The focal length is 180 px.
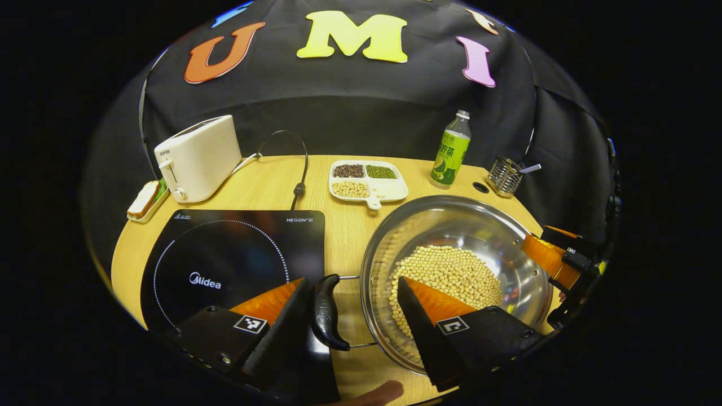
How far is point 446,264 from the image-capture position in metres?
0.203

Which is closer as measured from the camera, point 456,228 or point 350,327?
point 350,327

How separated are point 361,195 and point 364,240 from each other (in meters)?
0.098

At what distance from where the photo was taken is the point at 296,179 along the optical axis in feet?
1.206

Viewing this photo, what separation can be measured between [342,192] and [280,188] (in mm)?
133

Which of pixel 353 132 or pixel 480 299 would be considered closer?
pixel 480 299

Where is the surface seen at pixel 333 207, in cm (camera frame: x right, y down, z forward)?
(-4.3, 0.1, 29.9)

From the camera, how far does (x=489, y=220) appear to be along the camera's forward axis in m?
0.211

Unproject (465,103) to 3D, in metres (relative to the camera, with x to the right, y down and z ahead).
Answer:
(0.379, -0.418, 0.462)

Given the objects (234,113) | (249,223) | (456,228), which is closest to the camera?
(249,223)

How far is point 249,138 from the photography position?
484mm

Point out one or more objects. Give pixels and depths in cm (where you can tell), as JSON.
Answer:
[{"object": "wire holder", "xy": [505, 176]}, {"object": "black induction cooktop", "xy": [225, 254], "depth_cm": 15.4}, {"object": "small dish", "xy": [144, 200]}, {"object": "white toaster", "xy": [197, 158]}, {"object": "steel pot", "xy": [479, 228], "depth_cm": 22.1}, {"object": "green bottle", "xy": [451, 152], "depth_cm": 32.3}]

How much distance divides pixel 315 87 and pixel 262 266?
54.9 cm

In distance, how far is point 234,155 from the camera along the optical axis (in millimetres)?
370

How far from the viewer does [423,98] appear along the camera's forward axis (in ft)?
1.572

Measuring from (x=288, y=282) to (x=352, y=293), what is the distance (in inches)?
3.03

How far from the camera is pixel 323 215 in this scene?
22.6 cm

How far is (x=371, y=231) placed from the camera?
0.858ft
